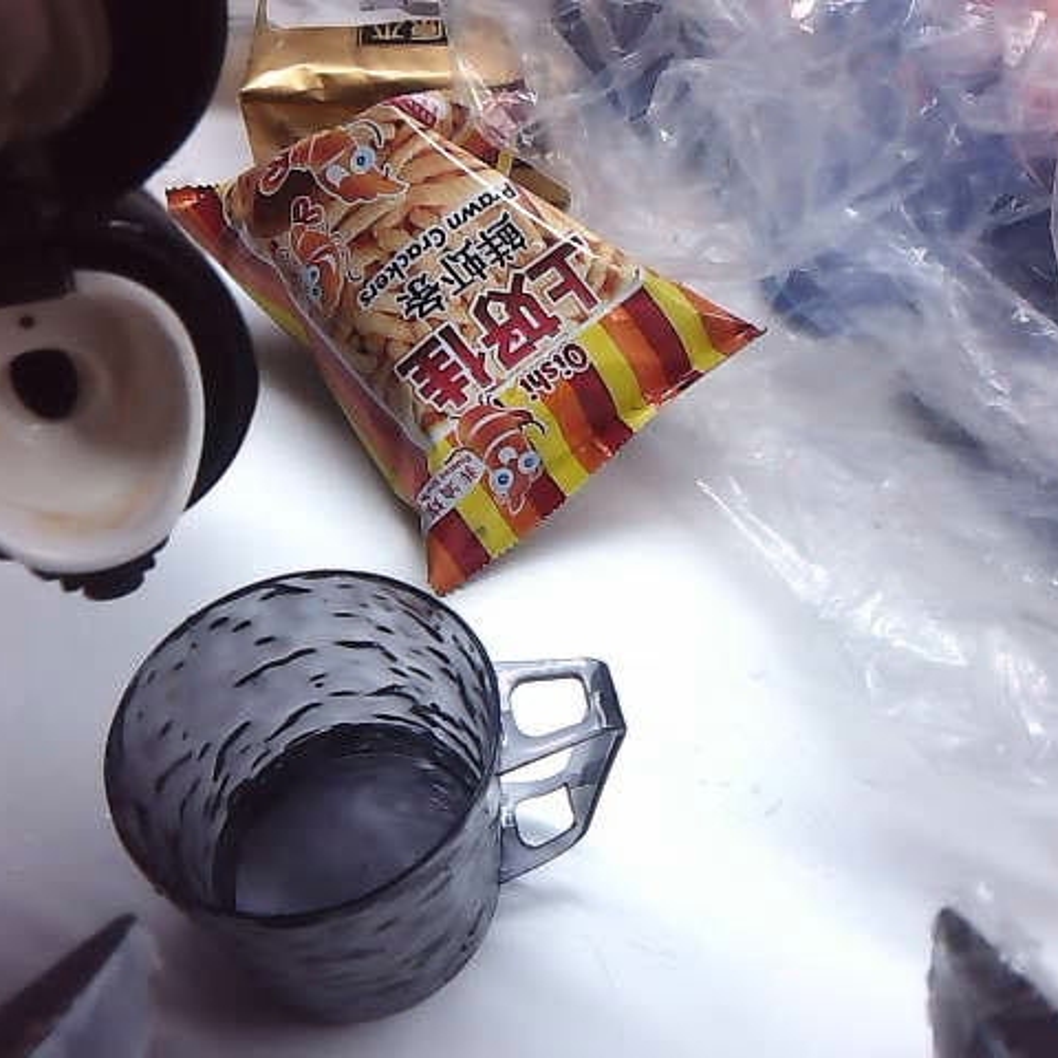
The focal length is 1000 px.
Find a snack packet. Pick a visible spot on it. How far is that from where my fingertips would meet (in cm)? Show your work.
Where the fingertips would meet: pixel (542, 916), depth ≈ 9.6 cm
Snack packet: pixel (494, 347), depth ≈ 32.9 cm
Ahead = object depth - fingertip depth = 32.9 - 9.6 = 23.3 cm
Right of the fingertips ≈ -3.8 cm
Down from the fingertips ≈ -9.6 cm
Straight-line distance = sqrt(ahead^2 + right^2 + down^2) = sqrt(23.3^2 + (-3.8)^2 + (-9.6)^2) = 25.5 cm
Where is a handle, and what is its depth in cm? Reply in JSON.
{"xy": [591, 739], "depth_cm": 22.4}
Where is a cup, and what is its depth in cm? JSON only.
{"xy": [318, 748], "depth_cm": 27.5}
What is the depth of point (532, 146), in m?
0.363
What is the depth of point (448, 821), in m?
0.283
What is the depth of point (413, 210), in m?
0.331
